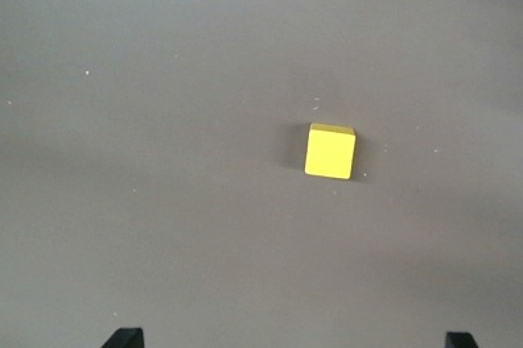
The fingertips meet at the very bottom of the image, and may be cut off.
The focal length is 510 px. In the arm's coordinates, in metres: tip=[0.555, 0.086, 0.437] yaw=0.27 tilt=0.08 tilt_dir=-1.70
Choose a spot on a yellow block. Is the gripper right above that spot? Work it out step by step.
Yellow block: at (332, 143)
Going straight down, the gripper lands at: (331, 145)
Gap right in the image ~ 0.001 m
Gap up in the image ~ 0.003 m
Image right, in the arm's axes = (cos(yaw), sin(yaw)) = (cos(0.27), sin(0.27)) = (0.964, 0.267)
Image up, in the arm's axes = (-sin(yaw), cos(yaw)) = (-0.267, 0.964)
Move = gap right * image right + gap up * image up = 0.001 * (0.964, 0.267) + 0.003 * (-0.267, 0.964) = (0.000, 0.003) m
Target = tip + move = (0.555, 0.086) + (0.000, 0.003) = (0.555, 0.089) m
Length of the move = sqrt(0.000**2 + 0.003**2) = 0.003 m
Lined up (within 0.02 m)? 0.003 < 0.02, so yes
